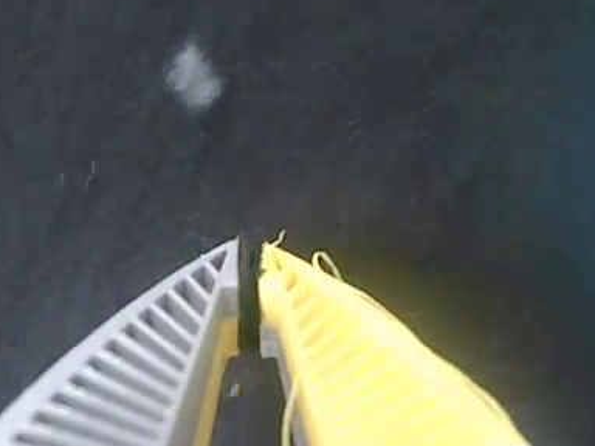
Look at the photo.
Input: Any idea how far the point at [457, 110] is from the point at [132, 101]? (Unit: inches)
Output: 3.2 in
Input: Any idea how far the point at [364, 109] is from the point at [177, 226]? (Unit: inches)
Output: 2.1 in
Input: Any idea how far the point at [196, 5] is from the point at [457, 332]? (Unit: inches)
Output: 4.0 in
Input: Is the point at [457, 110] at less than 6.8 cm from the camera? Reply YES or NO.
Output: NO
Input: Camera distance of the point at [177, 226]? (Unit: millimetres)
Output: 174 mm
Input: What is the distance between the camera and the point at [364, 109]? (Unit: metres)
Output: 0.165 m
